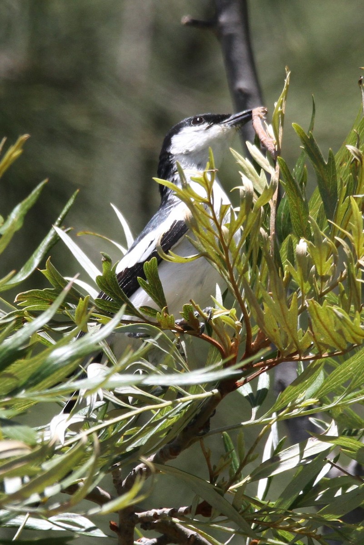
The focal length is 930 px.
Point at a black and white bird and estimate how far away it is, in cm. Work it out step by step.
Location: (175, 218)
Edge pixels: (68, 410), (212, 114)
Apparent size = √((212 - 68)² + (410 - 114)²) = 329 px
Physical size ≈ 14.5 cm
Distance from the camera = focal length · physical size / apparent size = 930 · 14.5 / 329 = 41.0 cm
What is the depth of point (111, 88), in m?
0.58
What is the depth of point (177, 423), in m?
0.25
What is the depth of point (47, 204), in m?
0.53
